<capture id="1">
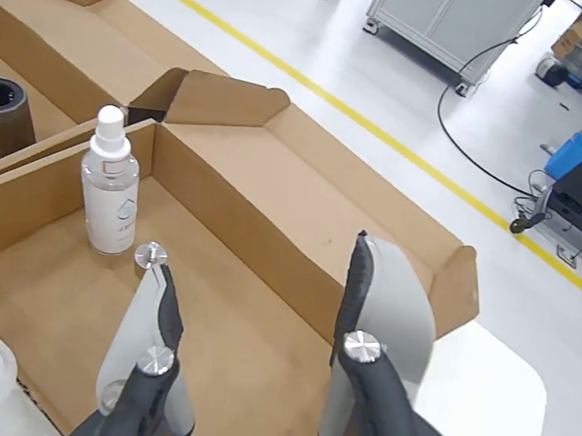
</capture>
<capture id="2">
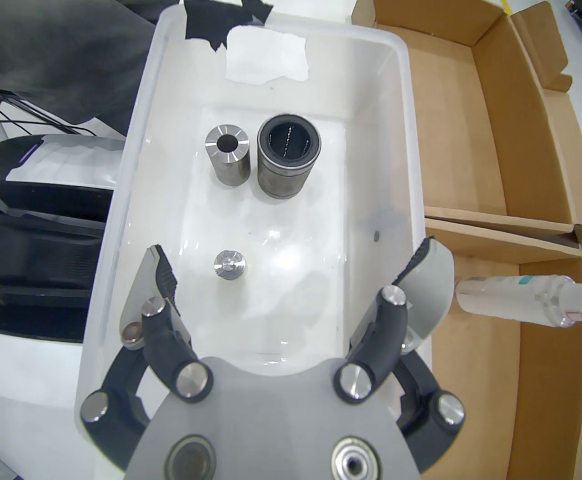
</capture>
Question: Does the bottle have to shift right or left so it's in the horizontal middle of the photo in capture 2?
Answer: Left

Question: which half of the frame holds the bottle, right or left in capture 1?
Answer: Left

